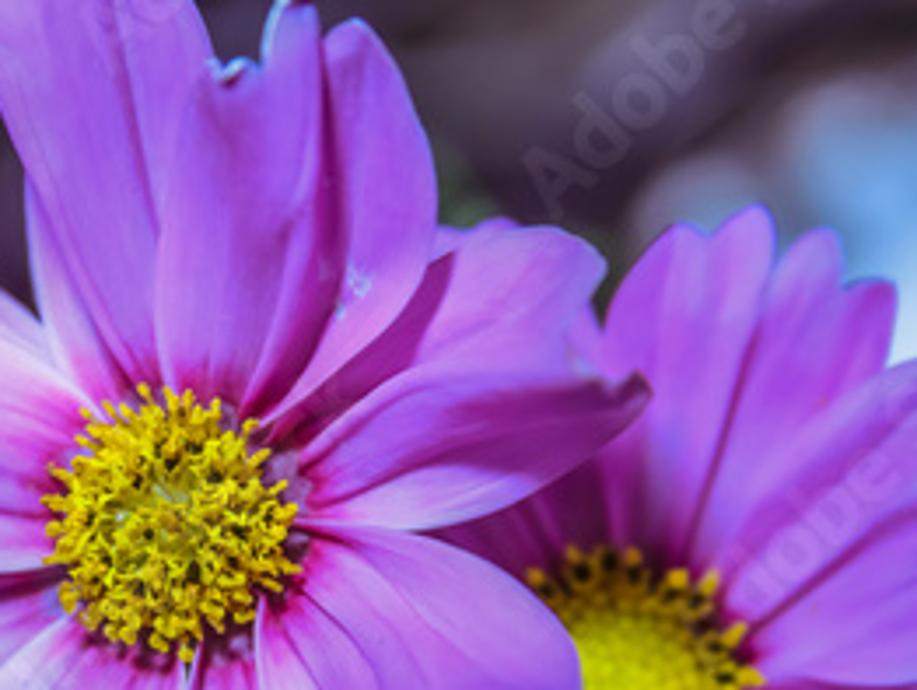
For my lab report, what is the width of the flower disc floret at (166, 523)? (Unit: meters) 0.014
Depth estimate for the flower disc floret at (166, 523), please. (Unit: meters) 0.141
